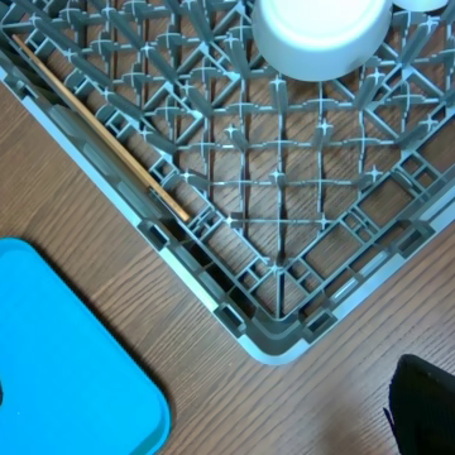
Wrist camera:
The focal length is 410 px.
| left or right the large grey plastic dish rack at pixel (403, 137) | Right. |
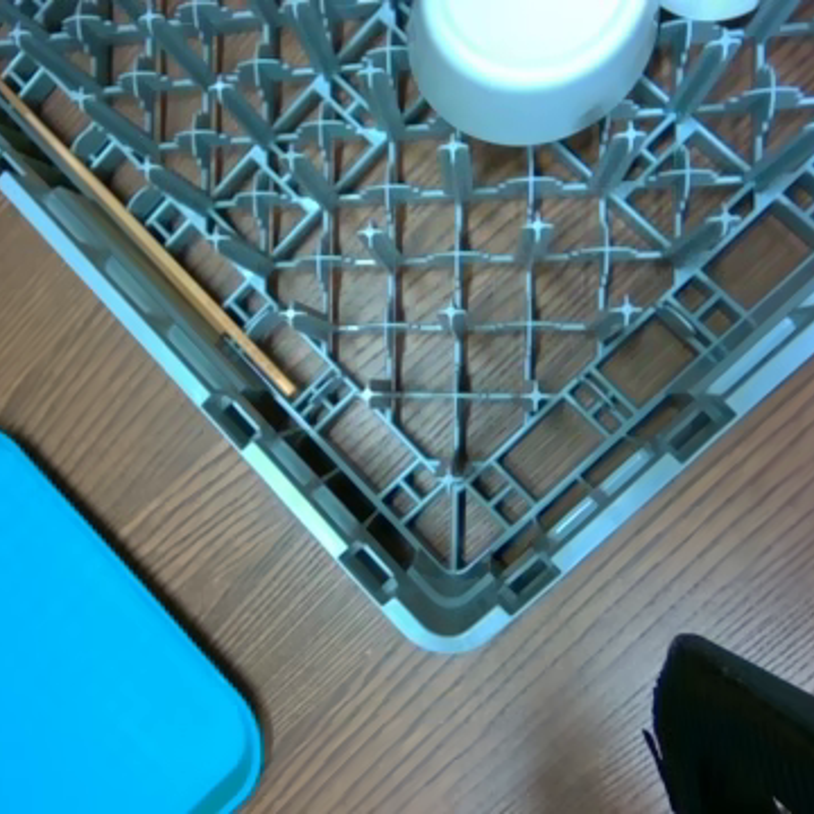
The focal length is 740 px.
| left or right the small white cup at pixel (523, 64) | Right. |
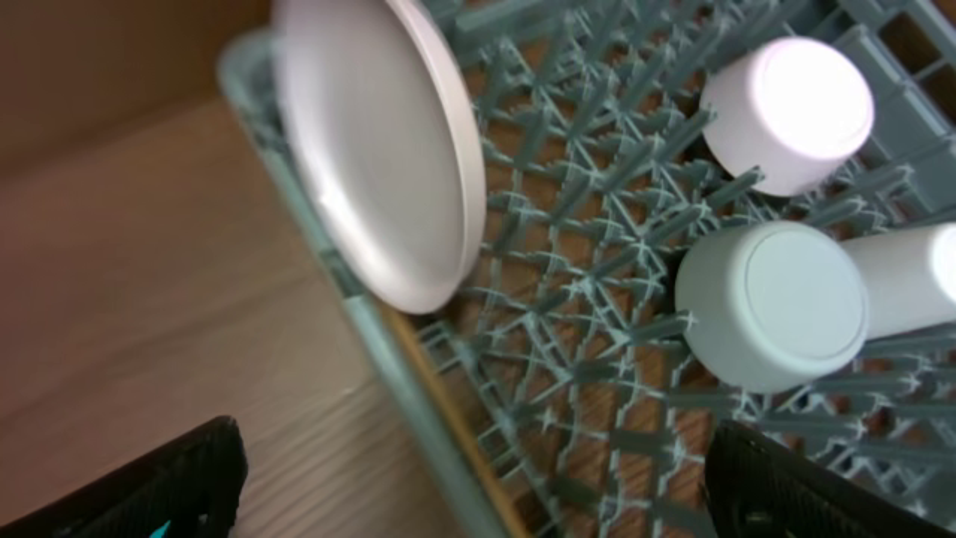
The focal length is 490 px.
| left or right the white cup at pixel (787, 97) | Right. |
